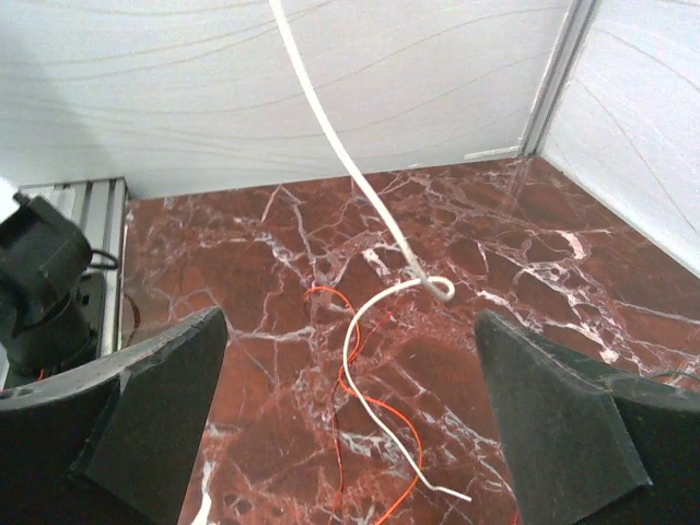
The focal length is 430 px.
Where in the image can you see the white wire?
[361,186]

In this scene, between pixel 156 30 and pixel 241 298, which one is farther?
pixel 156 30

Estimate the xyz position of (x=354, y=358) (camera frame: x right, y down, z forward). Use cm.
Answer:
(0.2, 9.1, 42.1)

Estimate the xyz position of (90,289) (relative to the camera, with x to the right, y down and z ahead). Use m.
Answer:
(-0.276, 0.025, 0.447)

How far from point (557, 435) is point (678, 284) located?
580 millimetres

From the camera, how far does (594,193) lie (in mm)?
703

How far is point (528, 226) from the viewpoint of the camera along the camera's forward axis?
0.610 m

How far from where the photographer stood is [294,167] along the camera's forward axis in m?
0.692

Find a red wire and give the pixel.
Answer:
(374, 397)

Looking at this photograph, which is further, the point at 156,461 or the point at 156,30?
the point at 156,30

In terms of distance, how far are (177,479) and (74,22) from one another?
1.877 ft

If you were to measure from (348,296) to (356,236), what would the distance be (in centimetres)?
11.0

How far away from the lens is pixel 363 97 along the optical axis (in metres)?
0.655

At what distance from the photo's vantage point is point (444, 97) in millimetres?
702

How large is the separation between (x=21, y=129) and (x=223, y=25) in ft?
0.955

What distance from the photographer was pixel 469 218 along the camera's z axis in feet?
2.021

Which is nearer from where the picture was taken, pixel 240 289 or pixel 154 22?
pixel 240 289

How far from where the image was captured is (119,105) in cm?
55.9

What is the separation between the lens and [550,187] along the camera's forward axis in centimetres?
69.7
